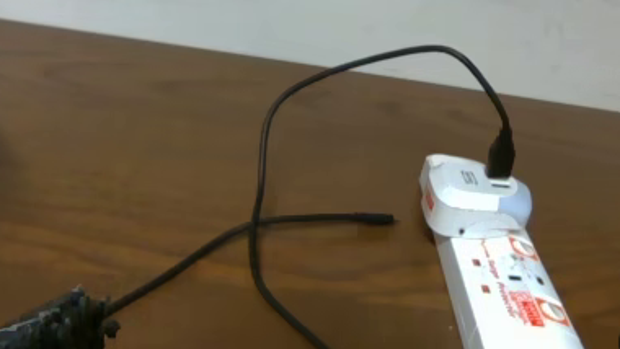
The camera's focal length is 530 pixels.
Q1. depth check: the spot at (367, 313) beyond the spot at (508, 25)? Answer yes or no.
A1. No.

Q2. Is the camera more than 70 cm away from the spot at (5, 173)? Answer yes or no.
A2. No.

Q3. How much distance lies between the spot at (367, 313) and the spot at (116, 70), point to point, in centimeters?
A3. 36.7

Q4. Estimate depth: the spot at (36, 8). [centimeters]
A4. 59.1

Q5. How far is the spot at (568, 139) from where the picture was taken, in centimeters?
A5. 54.5

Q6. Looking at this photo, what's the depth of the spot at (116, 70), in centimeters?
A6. 53.8

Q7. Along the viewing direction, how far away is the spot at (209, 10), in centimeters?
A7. 58.4

